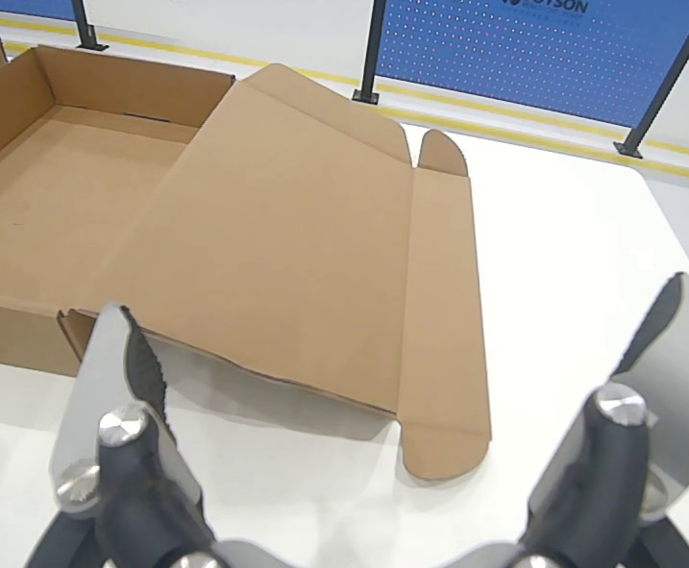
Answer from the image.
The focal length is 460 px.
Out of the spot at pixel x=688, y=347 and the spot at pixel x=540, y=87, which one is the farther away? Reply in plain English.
Farther: the spot at pixel x=540, y=87
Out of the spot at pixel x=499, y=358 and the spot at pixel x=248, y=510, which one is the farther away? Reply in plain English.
Farther: the spot at pixel x=499, y=358
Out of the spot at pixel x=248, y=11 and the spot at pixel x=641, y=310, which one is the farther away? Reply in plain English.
Farther: the spot at pixel x=248, y=11
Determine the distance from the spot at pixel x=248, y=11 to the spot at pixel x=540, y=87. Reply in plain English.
Roughly 152 centimeters in a straight line.
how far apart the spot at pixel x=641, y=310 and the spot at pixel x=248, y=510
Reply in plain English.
Estimated: 37 centimeters.
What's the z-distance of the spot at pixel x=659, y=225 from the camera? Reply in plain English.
Estimated at 50 centimeters.
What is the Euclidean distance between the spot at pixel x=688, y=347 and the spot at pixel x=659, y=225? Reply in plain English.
52 centimeters or so.
